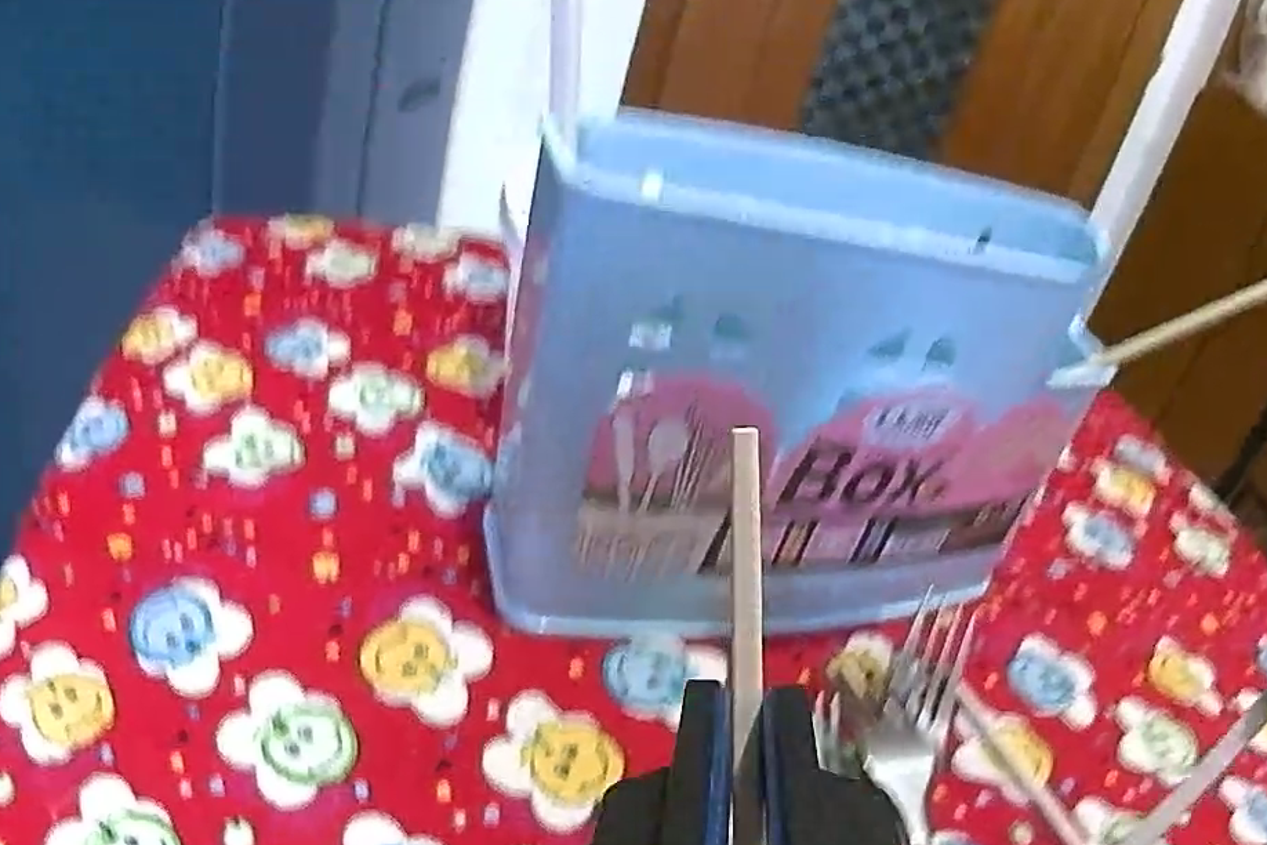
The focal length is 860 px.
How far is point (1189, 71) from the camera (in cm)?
125.9
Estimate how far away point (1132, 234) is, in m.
1.343
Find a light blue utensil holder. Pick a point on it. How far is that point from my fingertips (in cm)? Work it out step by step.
Where the fingertips would meet: at (753, 708), depth ~ 13.1 cm
Light blue utensil holder: at (875, 309), depth ~ 21.1 cm
Forward = object depth - fingertip depth = 21.1 - 13.1 = 8.0 cm
Right of the fingertips ~ 3.1 cm
Down from the fingertips ~ -7.9 cm
Straight-line distance = sqrt(forward**2 + right**2 + down**2) = sqrt(8.0**2 + 3.1**2 + (-7.9)**2) = 11.7 cm
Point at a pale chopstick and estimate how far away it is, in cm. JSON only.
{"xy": [1182, 329], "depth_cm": 26.2}
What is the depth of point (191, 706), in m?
0.194
